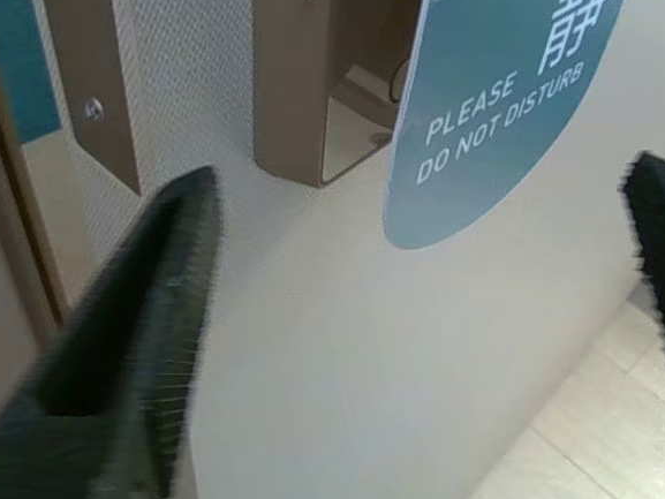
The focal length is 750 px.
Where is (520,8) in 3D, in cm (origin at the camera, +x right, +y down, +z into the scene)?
(4.4, -5.7, 17.2)

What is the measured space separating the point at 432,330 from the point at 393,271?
0.126 meters

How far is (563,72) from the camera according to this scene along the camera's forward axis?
0.686 feet

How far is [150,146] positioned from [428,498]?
699 mm

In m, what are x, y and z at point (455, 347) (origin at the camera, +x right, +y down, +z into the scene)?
(0.093, 0.074, 0.564)

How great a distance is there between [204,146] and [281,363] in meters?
0.157

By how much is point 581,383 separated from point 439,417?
1.900ft

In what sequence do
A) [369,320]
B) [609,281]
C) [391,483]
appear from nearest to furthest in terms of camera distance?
[369,320] → [391,483] → [609,281]

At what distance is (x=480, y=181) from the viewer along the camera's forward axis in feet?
0.687

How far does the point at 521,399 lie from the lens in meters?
0.925

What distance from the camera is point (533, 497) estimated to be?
1034 mm

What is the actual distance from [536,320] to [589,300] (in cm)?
22.1

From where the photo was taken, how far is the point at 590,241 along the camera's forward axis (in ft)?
2.384

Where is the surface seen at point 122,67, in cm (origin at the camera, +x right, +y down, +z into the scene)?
(-5.0, -4.4, 17.9)

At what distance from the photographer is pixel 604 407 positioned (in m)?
1.115

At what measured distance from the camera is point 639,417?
1.095 meters

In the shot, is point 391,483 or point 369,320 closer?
point 369,320

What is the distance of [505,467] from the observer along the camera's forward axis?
41.65 inches

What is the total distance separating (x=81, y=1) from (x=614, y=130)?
0.491 metres

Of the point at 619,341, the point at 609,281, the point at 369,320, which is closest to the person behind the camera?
the point at 369,320

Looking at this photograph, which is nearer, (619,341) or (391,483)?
(391,483)

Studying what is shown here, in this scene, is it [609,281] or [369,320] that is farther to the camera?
[609,281]

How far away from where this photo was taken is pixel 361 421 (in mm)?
490
